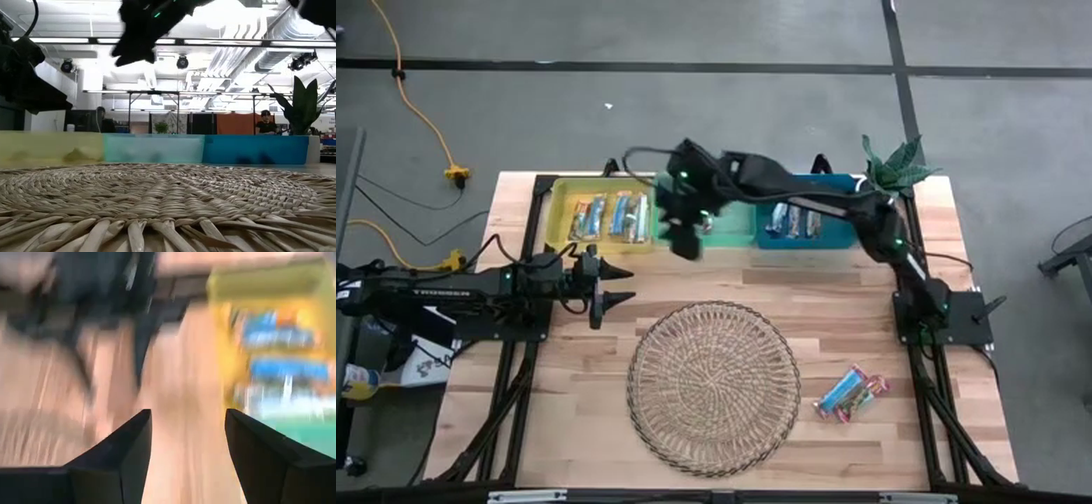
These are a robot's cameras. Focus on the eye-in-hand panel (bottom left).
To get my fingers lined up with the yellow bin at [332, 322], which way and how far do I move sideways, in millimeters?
246 millimeters right.
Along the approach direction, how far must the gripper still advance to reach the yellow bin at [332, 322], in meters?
0.261 meters.
